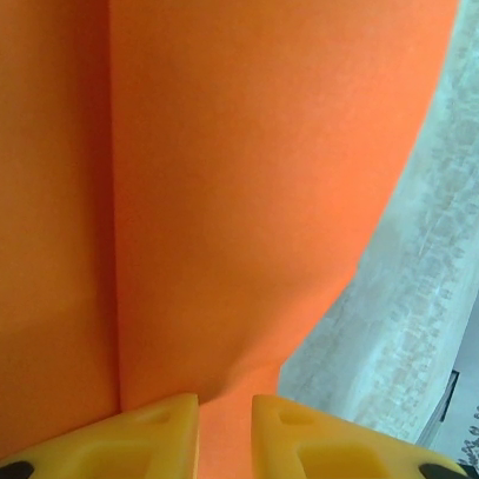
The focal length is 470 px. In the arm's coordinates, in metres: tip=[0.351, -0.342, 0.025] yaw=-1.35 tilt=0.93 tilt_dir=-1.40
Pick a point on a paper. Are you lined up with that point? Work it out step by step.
Paper: pixel (240, 172)
Going straight down, the gripper lands at: (202, 402)
Gap right in the picture: about 0.014 m
Gap up in the picture: about 0.046 m
Picture right, in the arm's axes = (cos(yaw), sin(yaw)) = (cos(-1.35), sin(-1.35)) = (0.219, -0.976)
Picture up, in the arm's axes = (-sin(yaw), cos(yaw)) = (0.976, 0.219)
Move = gap right * picture right + gap up * picture up = 0.014 * (0.219, -0.976) + 0.046 * (0.976, 0.219) = (0.048, -0.004) m
New position = tip + move = (0.351, -0.342) + (0.048, -0.004) = (0.399, -0.346) m
Length of the move = sqrt(0.048^2 + (-0.004)^2) = 0.048 m
Lined up (within 0.02 m)? 0.048 >= 0.02, so no
